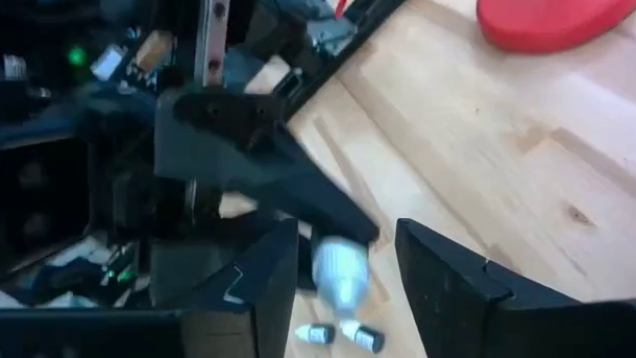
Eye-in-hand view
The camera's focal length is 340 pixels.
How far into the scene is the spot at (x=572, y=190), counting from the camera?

27.1 cm

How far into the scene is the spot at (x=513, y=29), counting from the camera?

33.2 cm

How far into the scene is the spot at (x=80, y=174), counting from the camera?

12.2 cm

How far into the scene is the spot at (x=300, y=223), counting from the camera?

11.2 cm

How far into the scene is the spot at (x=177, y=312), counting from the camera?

3.6 cm

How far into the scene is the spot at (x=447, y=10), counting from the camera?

43.1 cm

